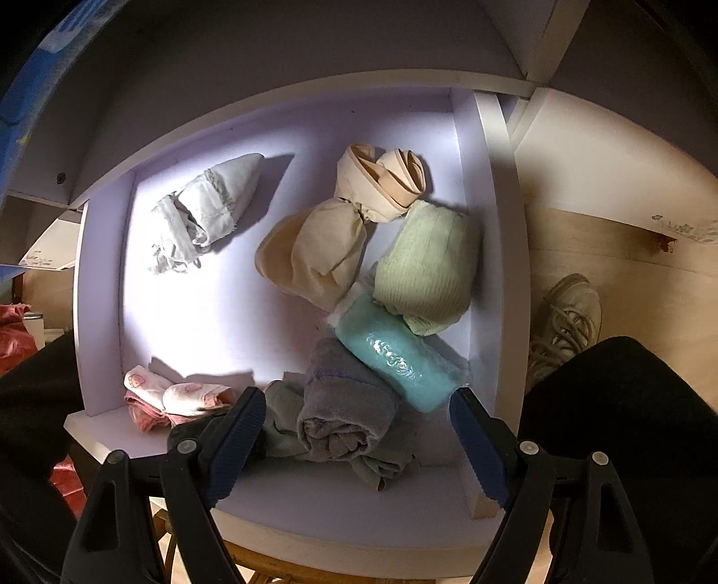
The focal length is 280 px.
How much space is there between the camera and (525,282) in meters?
0.144

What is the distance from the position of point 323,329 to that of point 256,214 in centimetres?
13.7

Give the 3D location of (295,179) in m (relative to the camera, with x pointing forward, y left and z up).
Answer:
(0.251, 0.063, 0.135)

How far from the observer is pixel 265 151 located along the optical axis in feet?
0.845

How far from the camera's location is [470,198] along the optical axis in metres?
0.207

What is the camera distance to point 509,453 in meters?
0.069

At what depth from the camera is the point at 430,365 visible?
8.10 inches

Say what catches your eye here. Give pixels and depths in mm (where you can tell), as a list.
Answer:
- shoe [566, 319]: 309 mm
- wooden floor [628, 252]
- white drawer [503, 270]: 147 mm
- rolled purple-grey cloth [346, 404]: 179 mm
- pale green roll [426, 261]: 186 mm

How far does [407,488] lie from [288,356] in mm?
161

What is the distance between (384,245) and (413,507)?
217 mm

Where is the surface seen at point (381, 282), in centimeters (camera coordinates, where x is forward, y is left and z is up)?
(20.2, -1.7, 2.2)

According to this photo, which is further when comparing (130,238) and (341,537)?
(130,238)

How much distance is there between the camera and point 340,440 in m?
0.178

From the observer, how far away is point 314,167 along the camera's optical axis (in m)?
0.247

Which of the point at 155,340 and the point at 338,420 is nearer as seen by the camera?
the point at 338,420

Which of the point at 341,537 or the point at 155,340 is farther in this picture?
the point at 155,340

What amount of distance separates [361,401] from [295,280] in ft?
0.343

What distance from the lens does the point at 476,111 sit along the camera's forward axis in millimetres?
148
